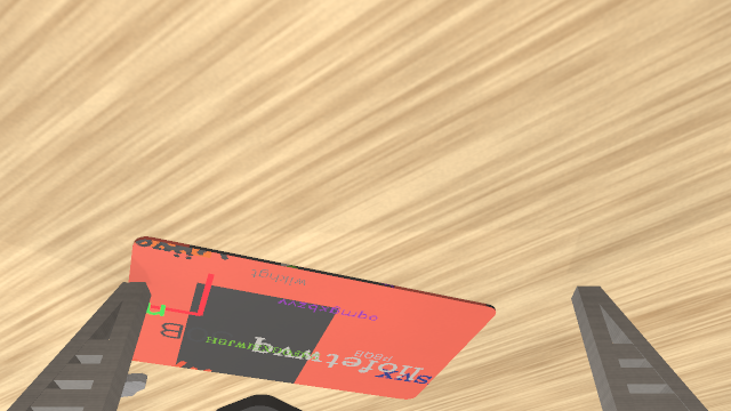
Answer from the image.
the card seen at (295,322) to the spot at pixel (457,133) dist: 7 cm
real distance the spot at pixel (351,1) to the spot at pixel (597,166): 6 cm
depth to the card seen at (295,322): 14 cm
